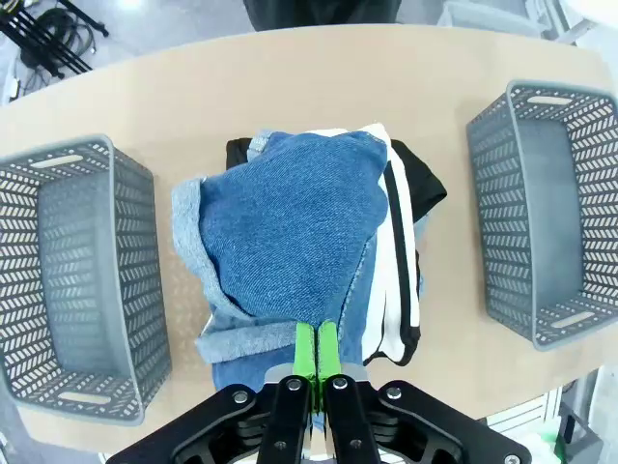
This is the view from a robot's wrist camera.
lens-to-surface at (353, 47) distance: 42.5 cm.
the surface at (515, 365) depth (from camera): 43.9 cm.
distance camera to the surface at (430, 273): 43.2 cm.
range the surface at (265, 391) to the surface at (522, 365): 50.6 cm.
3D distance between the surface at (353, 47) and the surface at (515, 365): 51.9 cm.
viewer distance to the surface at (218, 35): 129.5 cm.
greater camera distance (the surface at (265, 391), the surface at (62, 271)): The surface at (62, 271).
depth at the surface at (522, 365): 43.9 cm.
